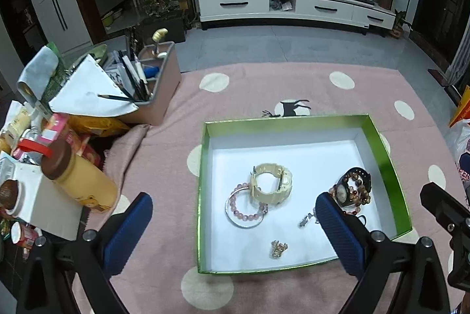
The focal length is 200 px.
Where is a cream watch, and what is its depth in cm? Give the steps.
Pixel: (274, 198)
Edges: (250, 181), (291, 185)
Size in the image = √((291 - 250)² + (185 - 181)²) = 41 px
Real size ≈ 5.7 cm
Distance from the camera = focal length × real size / size in the image = 200 × 5.7 / 41 = 27.8 cm
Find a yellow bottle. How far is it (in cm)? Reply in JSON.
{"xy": [73, 173], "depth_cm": 21.4}
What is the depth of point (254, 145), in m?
0.338
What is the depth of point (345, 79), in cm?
45.5
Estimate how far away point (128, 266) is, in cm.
22.9
